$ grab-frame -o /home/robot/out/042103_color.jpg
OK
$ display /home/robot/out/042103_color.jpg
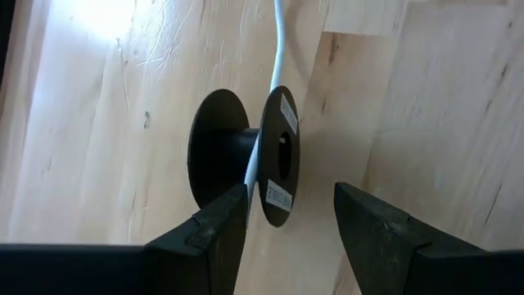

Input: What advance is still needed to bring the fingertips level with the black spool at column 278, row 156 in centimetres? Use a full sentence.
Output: The black spool at column 278, row 156 lies ahead of the gripper tips, along the gripper axis, by 1.7 cm.
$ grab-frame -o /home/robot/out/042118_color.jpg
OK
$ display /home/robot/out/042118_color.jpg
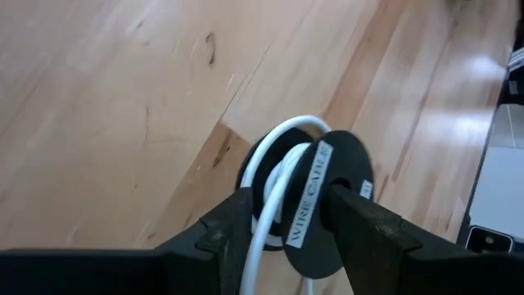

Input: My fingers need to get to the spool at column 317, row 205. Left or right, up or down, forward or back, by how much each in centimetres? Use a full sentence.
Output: For the jaws to reach the spool at column 317, row 205, they need to travel 1.2 cm right, 0.4 cm down and 0.1 cm back.
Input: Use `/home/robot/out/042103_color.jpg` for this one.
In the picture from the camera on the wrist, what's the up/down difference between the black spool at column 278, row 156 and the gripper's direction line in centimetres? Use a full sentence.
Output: From the hand camera's perspective, the black spool at column 278, row 156 is offset from the gripper centerline by 1.1 cm up.
